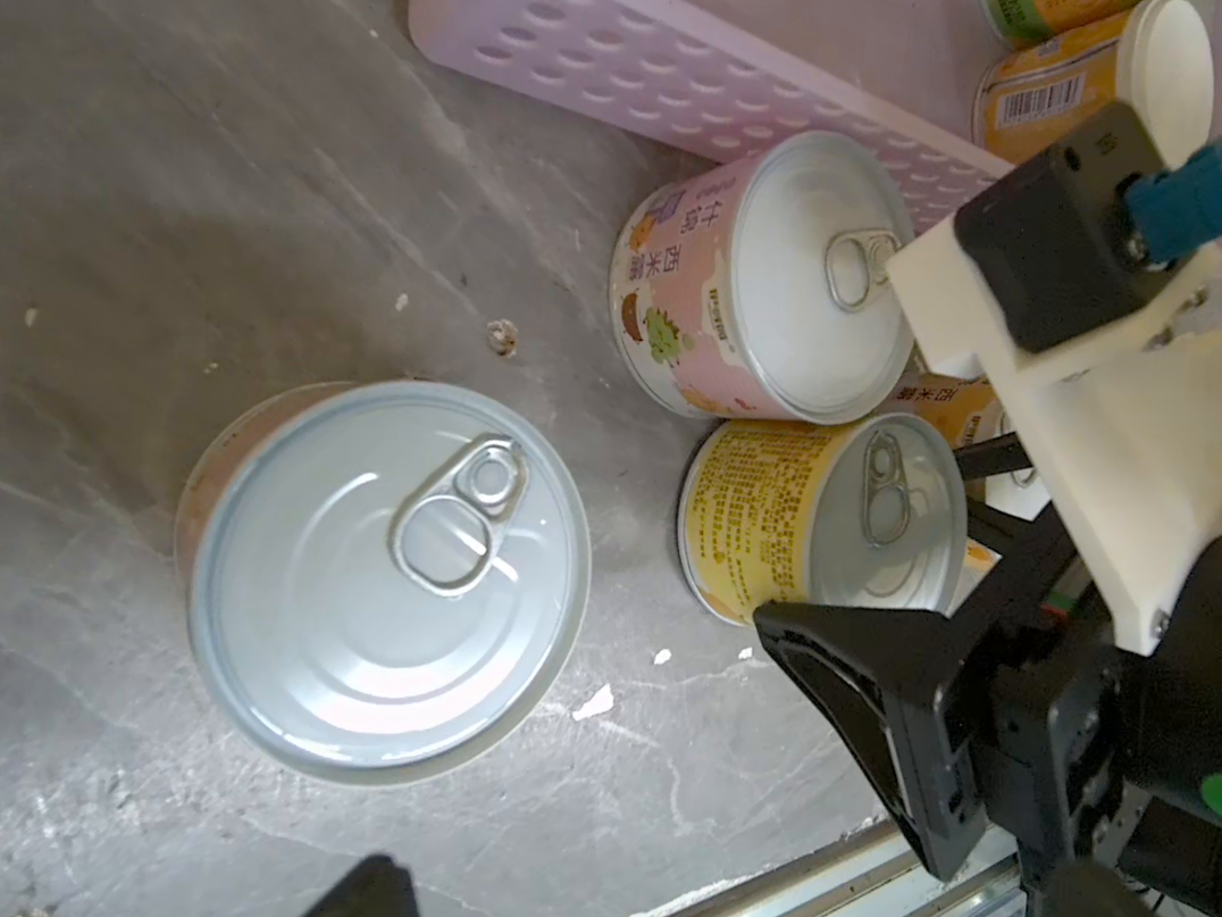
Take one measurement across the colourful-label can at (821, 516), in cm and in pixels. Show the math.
Real size ≈ 9.5 cm
Opposite edges: (678, 526), (963, 508)
Apparent size = √((963 - 678)² + (526 - 508)²) = 286 px
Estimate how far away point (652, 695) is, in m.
0.263
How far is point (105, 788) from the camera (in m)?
0.172
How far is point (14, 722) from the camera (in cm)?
16.2
